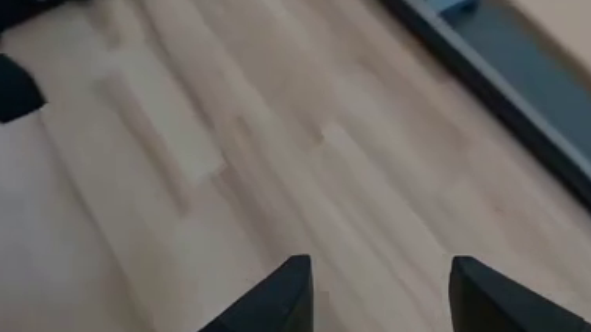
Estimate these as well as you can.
In camera coordinates, the point at x=333, y=224 has a depth of 470 millimeters.
The real-world distance between the point at x=333, y=224 and the point at x=425, y=143 is approximately 127 millimeters.
From the lens, the point at x=500, y=157 is about 488 millimeters away.
The camera sees the point at x=425, y=143 at a depth of 504 millimeters.
In camera coordinates, the point at x=588, y=201 has a depth of 452 millimeters.
